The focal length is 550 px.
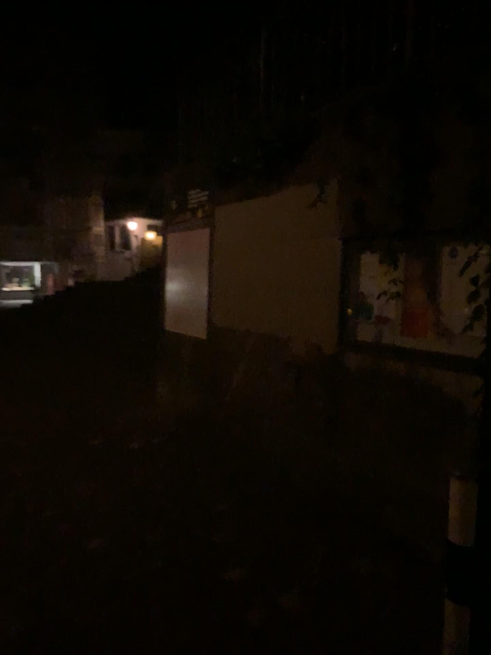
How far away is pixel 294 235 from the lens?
3.52 m

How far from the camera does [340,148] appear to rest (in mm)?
2906

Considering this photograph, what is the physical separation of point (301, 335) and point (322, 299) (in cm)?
30

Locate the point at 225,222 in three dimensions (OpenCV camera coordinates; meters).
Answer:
(-0.15, -0.77, 4.36)

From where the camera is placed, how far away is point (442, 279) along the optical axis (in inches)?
101

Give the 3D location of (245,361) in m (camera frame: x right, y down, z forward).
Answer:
(0.01, 0.30, 4.06)

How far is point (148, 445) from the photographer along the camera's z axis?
14.4 ft

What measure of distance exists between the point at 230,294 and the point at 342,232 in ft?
4.51

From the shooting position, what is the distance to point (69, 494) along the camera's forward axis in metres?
3.53

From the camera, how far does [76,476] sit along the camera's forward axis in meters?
3.81

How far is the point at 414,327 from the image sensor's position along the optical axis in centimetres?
270

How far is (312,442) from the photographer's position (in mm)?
3365

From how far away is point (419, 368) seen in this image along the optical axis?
8.67 ft

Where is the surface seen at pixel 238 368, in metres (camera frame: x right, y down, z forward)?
(-0.05, 0.36, 4.17)
